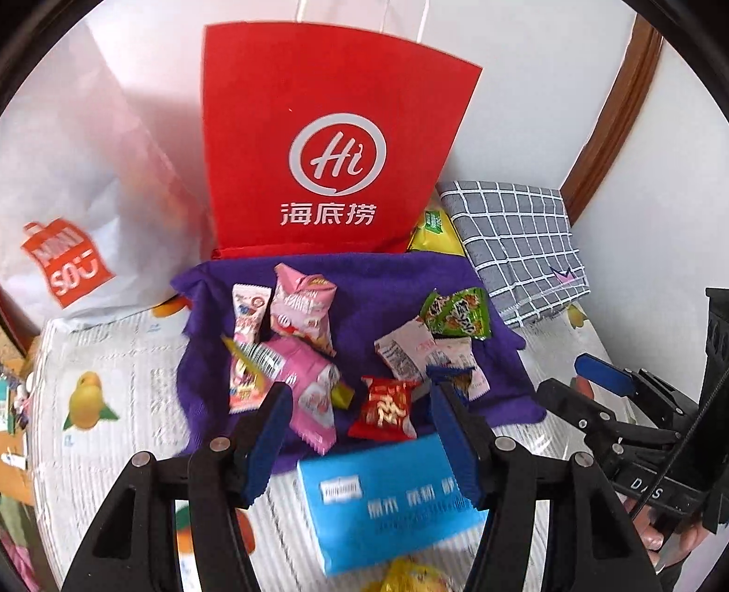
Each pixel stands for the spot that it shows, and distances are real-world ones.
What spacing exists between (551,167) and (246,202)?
588 millimetres

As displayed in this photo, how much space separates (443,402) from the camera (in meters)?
0.10

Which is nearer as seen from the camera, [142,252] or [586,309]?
[142,252]

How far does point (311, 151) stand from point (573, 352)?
0.46 metres

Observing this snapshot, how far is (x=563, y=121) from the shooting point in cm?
37.9

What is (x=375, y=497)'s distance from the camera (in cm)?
15.4

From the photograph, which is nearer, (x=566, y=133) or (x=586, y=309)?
(x=566, y=133)

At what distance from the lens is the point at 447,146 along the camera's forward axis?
24.6cm

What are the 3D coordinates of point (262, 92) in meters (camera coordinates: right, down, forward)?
(-0.073, -0.149, 0.159)

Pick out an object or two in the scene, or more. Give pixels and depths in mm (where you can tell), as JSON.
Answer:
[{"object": "white logo", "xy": [330, 145], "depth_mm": 214}, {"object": "white plastic shopping bag", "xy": [74, 187]}, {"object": "purple fleece cloth", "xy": [381, 280], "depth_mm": 350}, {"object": "light blue tissue pack", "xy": [391, 504], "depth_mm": 152}]

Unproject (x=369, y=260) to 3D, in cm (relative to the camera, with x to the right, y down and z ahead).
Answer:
(0.6, -4.1, 33.2)

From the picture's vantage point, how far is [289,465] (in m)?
0.18

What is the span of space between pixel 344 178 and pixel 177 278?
191mm

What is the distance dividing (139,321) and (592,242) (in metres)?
0.85

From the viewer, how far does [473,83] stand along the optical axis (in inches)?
7.45

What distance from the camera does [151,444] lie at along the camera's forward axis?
17.6 centimetres

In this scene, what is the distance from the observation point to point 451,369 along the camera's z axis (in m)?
0.25

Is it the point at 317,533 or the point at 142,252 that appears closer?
the point at 317,533
